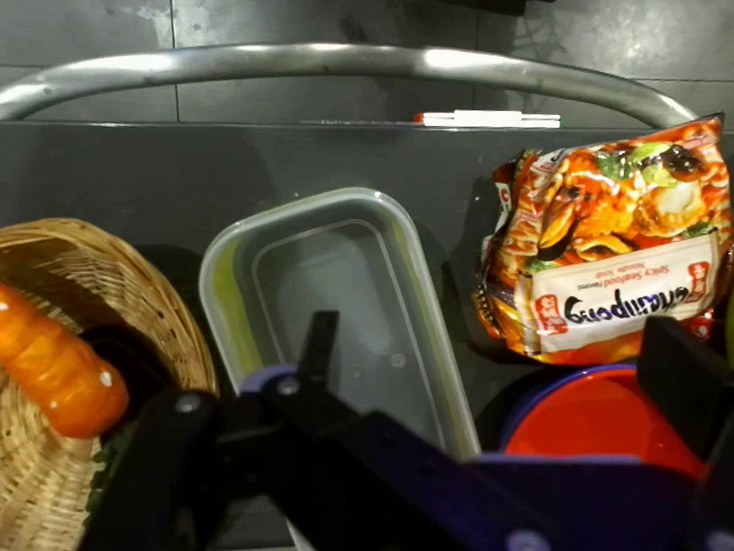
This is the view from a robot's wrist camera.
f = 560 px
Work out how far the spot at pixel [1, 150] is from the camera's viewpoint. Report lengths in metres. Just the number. 0.326
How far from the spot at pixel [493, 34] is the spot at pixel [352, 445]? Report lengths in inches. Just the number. 48.7
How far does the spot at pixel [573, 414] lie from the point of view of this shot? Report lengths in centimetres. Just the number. 35.9
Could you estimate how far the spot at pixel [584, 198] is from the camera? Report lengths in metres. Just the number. 0.312
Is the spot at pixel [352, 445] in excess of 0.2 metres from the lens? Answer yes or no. no
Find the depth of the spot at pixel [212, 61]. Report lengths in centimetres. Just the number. 39.7
